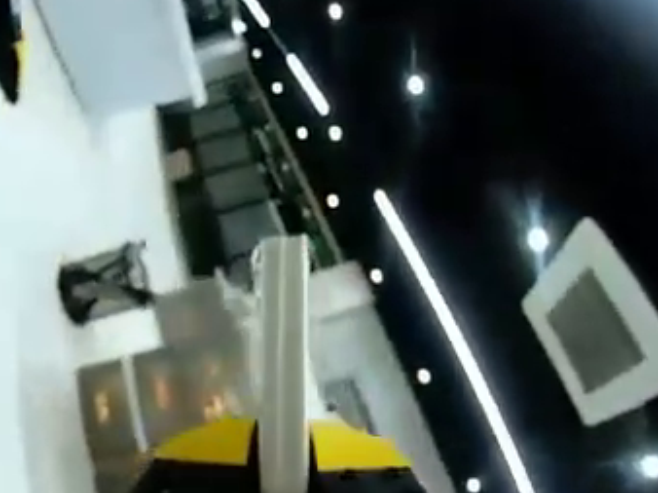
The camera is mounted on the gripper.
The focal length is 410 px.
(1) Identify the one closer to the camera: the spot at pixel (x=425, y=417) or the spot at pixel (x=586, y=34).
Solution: the spot at pixel (x=586, y=34)
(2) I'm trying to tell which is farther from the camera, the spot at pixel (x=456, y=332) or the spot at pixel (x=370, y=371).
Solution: the spot at pixel (x=370, y=371)
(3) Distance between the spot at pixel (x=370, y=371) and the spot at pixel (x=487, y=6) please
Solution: 14.9 ft
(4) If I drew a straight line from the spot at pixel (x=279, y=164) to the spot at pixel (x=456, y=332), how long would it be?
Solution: 11.6 ft
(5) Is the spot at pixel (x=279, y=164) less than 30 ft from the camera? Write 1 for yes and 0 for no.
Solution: 1
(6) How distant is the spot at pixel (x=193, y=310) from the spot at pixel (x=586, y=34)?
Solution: 7.3 ft
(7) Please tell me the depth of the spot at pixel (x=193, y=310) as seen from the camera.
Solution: 1.0 ft
